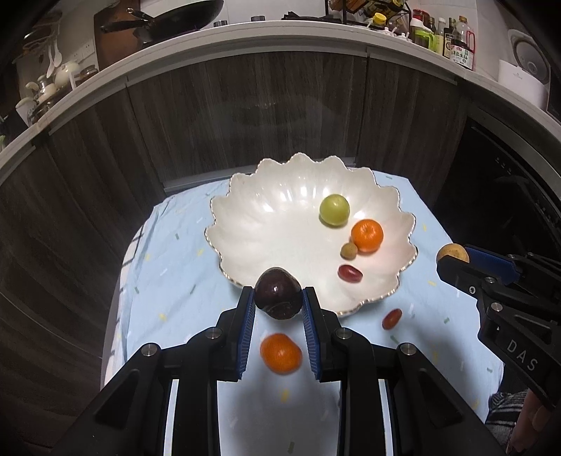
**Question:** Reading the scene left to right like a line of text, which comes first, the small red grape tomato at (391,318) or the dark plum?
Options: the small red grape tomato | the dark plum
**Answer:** the dark plum

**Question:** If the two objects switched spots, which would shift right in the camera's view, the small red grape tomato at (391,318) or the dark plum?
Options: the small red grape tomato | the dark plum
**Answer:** the dark plum

